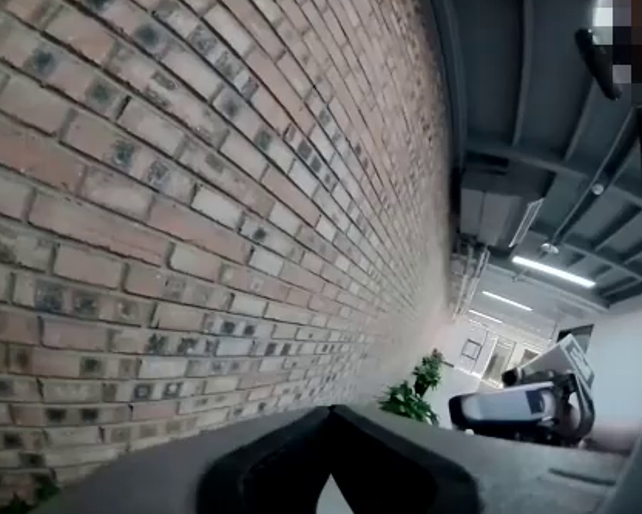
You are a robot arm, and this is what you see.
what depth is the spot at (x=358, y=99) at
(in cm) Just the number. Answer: 72.2
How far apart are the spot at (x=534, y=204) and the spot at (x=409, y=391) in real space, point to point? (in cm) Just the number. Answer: 203.6
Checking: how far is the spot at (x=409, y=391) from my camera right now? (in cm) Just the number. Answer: 169.6
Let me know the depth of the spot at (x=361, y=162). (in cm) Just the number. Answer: 83.8
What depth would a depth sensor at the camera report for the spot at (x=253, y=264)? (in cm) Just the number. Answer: 57.4
